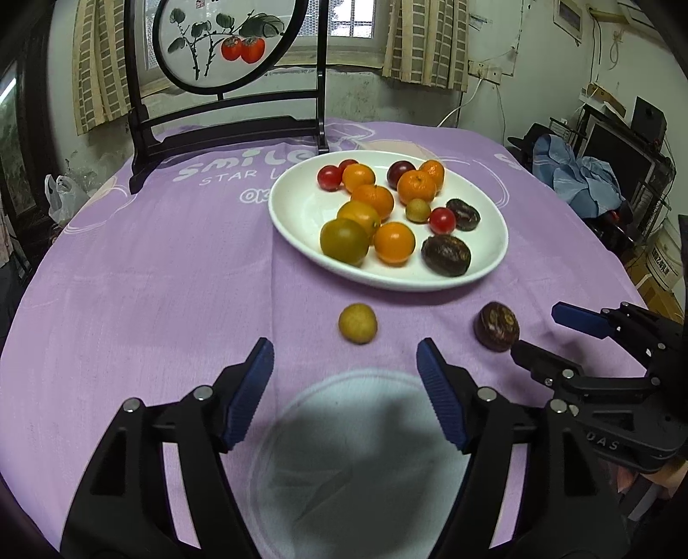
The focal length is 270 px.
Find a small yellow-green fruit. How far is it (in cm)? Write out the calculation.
Position in the image: (357, 324)
Edge pixels: (351, 304), (364, 344)
Span in pixels = √((364 - 351)² + (344 - 304)²) = 42 px
Actual span ≈ 2.8 cm
Depth = focal length × actual span / span in pixels = 270 × 2.8 / 42 = 18.0 cm
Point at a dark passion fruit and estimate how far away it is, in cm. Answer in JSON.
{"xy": [497, 332], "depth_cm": 16.9}
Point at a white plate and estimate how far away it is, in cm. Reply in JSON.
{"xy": [301, 211], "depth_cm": 27.5}
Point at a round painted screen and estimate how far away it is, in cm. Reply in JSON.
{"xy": [224, 125], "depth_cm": 37.6}
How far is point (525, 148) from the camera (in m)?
0.88
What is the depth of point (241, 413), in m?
0.07
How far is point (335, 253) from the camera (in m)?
0.20
